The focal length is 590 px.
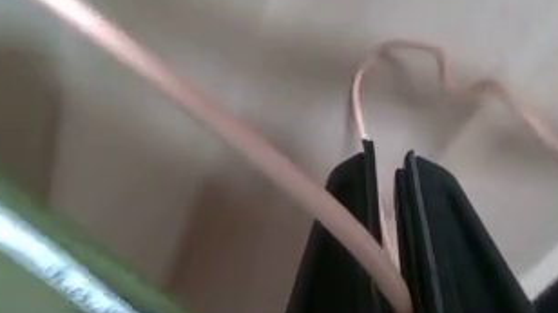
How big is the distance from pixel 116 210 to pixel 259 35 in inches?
7.64

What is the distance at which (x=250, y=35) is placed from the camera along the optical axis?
1.147 feet

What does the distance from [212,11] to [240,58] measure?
0.111 ft

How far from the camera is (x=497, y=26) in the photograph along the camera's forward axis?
340 mm

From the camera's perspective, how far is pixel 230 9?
338 mm

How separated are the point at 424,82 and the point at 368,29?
2.16 inches

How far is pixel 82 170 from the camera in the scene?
43.5 cm

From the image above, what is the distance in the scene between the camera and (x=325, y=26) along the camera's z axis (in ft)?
1.125

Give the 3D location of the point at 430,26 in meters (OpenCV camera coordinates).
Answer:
(0.089, -0.076, 0.341)

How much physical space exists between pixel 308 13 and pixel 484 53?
111 millimetres

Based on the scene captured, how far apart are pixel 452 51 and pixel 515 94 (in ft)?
0.199

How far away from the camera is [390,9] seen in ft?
1.092

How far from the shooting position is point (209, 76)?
37.6cm

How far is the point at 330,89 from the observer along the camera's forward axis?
37.7 cm

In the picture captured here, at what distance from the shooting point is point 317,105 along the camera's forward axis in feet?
1.268

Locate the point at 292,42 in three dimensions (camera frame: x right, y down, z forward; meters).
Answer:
(0.009, -0.067, 0.353)

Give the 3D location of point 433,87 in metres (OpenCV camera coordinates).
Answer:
(0.100, -0.044, 0.372)

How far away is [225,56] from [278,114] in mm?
54
